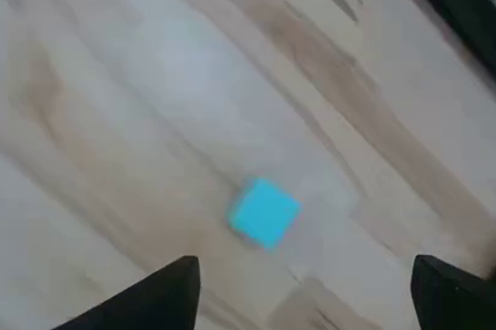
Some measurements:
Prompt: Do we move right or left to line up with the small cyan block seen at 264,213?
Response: left

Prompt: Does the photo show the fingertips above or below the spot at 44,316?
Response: above

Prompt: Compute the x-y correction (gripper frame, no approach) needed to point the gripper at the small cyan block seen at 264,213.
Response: 1.4cm to the left, then 2.6cm down

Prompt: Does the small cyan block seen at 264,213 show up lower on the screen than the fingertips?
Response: no

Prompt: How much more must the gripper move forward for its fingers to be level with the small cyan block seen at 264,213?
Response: approx. 11.0cm

